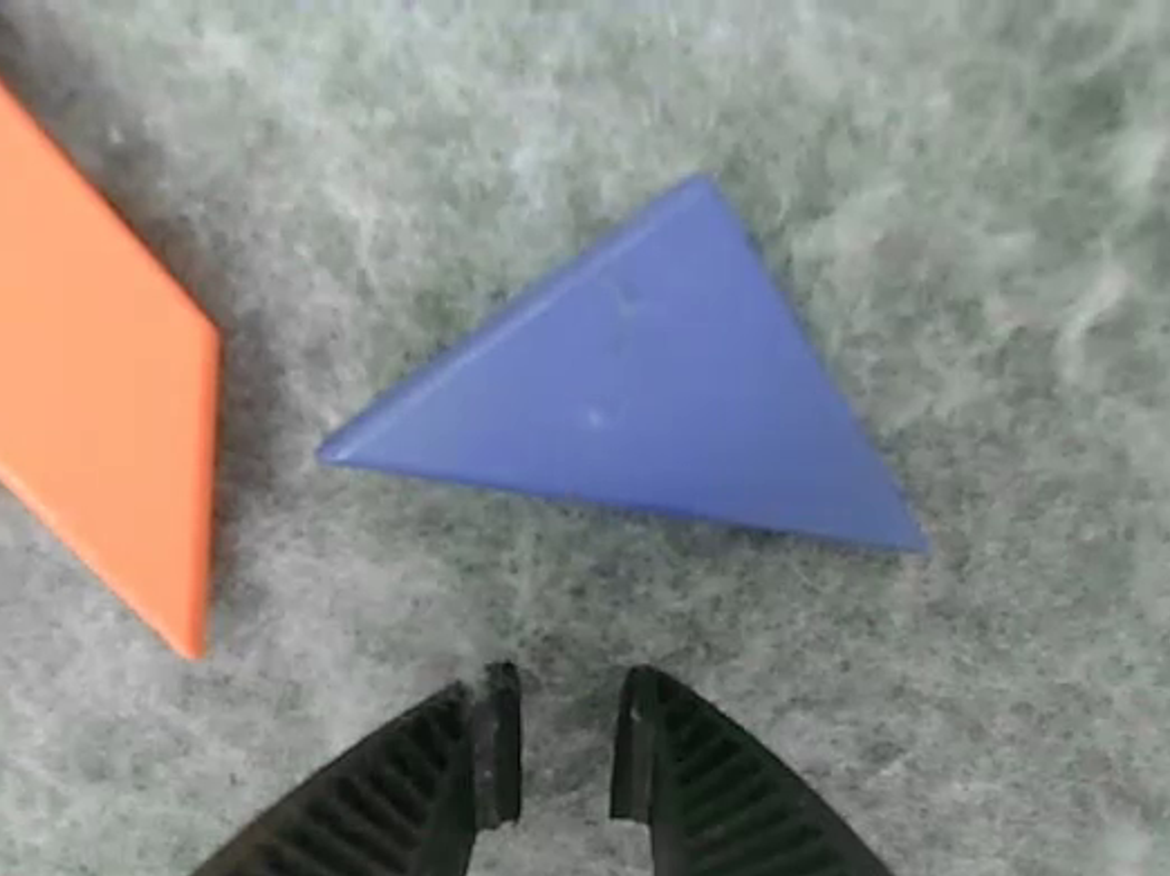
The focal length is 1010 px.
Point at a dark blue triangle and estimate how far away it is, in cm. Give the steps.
Position in the image: (651, 379)
Endpoints: (621, 508), (669, 193)
Apparent size = sqrt((669 - 621)^2 + (508 - 193)^2) = 319 px
True size: about 3.1 cm
Distance from the camera = focal length * true size / apparent size = 1010 * 3.1 / 319 = 9.8 cm
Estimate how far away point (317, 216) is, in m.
0.107
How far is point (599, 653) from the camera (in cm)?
12.2
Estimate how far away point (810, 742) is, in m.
0.128
